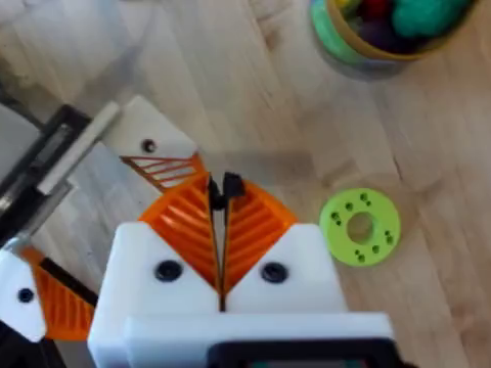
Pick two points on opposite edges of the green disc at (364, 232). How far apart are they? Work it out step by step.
Actual span ~ 8.7 cm
Edges: (347, 190), (376, 262)
Span in the image = sqrt((376 - 347)**2 + (262 - 190)**2) = 78 px
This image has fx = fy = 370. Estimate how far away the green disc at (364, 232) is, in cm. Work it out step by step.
Distance = focal length * actual span / span in the image = 370 * 8.7 / 78 = 41.3 cm
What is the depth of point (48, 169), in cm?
22.9
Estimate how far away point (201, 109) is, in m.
0.424
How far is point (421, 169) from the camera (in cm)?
44.0
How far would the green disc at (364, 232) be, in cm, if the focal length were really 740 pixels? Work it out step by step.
Distance = focal length * actual span / span in the image = 740 * 8.7 / 78 = 82.5 cm
